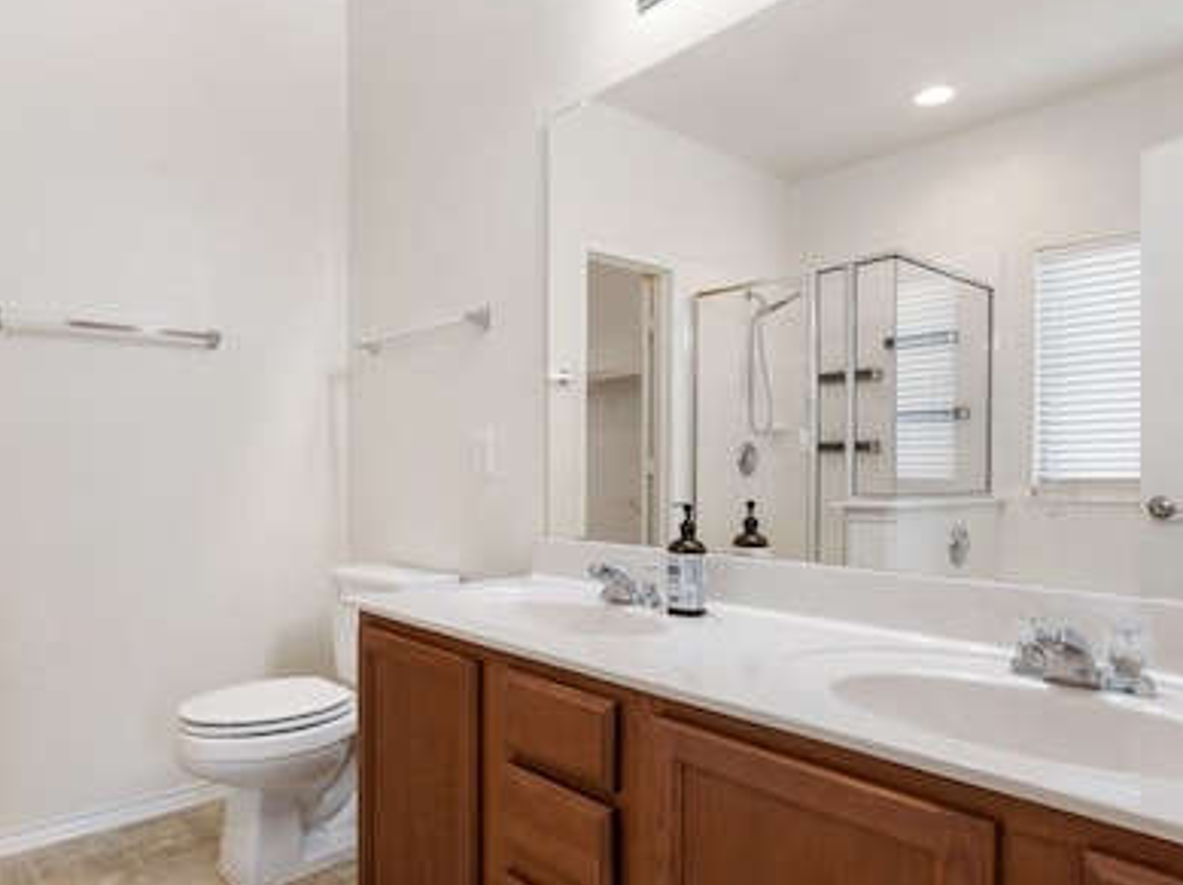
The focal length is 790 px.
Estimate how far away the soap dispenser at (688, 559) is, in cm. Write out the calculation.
Opposite edges: (685, 501), (685, 617)
Physical size ≈ 22.8 cm
Size in pixels = 617 - 501 = 116 px
Depth = focal length × physical size / size in pixels = 790 × 22.8 / 116 = 155.3 cm
